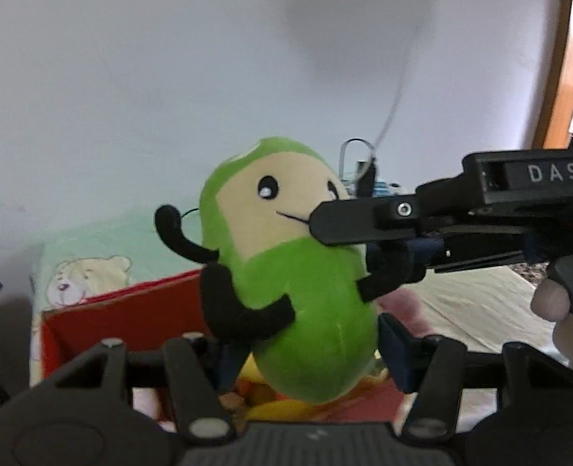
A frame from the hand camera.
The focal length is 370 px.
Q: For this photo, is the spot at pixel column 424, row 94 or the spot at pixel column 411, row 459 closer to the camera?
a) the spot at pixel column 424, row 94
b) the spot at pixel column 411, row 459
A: b)
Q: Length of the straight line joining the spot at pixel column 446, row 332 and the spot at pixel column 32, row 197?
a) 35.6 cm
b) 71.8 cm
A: b)
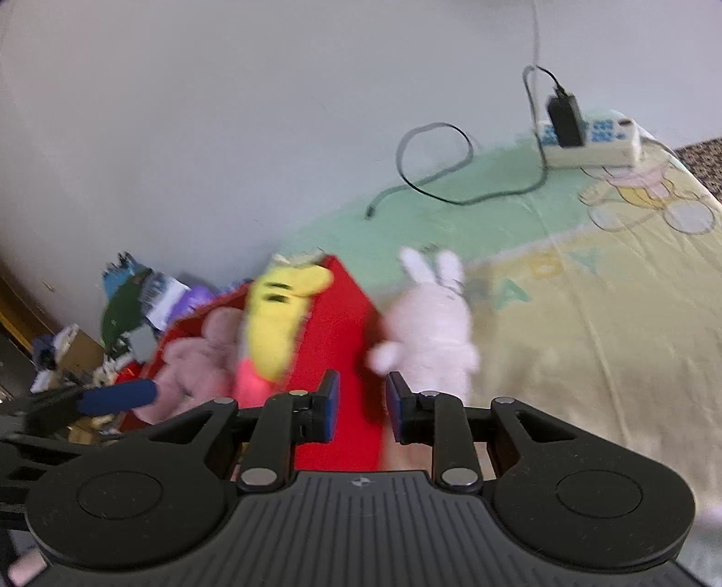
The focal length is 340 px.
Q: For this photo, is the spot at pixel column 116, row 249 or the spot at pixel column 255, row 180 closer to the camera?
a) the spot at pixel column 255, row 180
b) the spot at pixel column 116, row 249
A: a)
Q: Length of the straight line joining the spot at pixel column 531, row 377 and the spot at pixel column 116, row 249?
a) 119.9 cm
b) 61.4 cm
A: a)
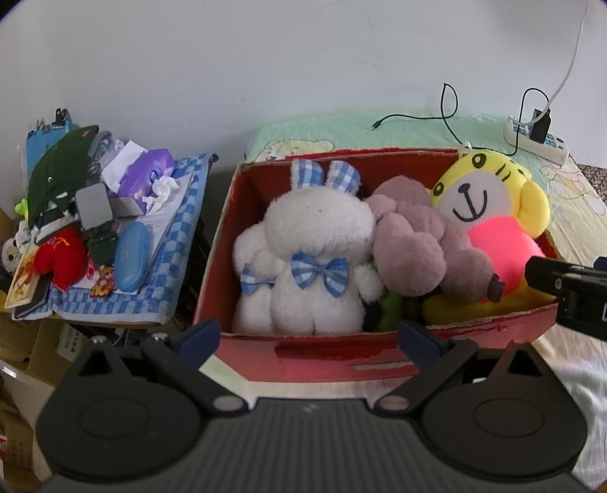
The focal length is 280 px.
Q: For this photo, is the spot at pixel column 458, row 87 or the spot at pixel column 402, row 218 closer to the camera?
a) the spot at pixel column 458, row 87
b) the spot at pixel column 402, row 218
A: b)
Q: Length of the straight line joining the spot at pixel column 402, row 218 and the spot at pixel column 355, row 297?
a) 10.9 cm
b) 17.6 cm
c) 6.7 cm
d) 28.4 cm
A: c)
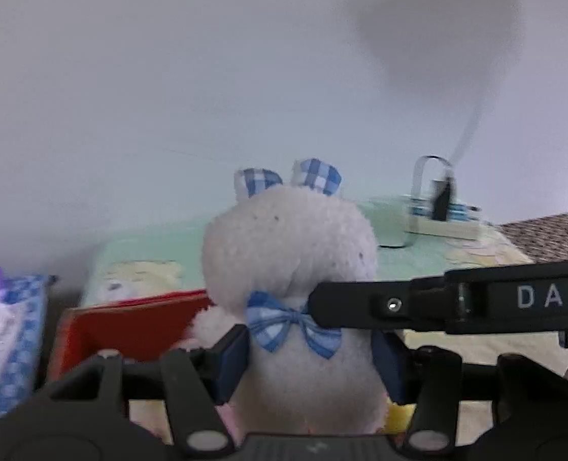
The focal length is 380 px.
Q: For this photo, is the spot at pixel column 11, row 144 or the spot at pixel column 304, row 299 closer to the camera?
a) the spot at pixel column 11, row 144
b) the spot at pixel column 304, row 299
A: b)
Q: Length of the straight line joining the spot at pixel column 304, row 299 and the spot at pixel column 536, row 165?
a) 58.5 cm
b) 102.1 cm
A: b)
